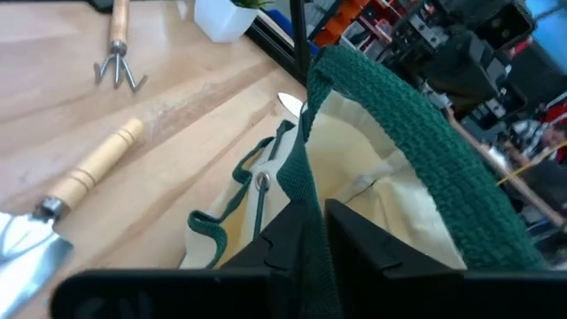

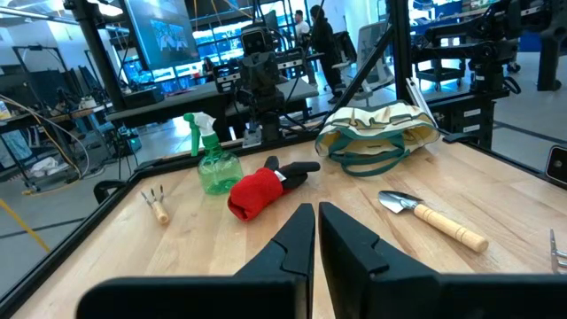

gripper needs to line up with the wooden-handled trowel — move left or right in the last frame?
right
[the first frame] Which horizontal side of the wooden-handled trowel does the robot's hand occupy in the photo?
right
